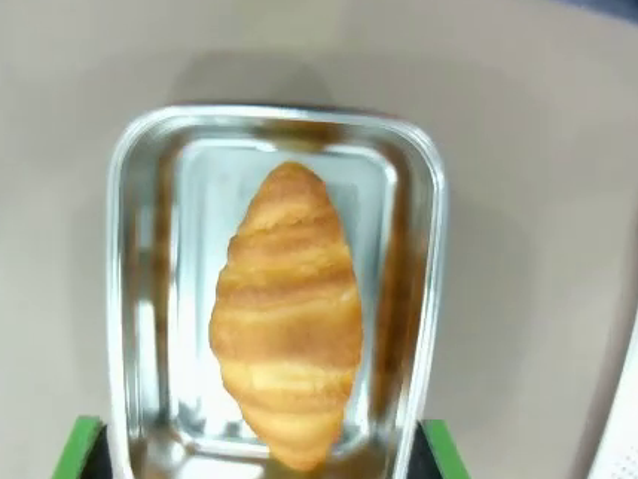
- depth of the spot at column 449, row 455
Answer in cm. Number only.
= 10.9
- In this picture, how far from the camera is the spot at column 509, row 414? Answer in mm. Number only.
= 277
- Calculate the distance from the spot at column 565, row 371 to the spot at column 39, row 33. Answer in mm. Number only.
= 331
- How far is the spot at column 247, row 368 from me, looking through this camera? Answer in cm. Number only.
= 21.9
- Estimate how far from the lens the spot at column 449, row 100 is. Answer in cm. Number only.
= 24.3
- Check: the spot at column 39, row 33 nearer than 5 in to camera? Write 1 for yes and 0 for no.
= 0
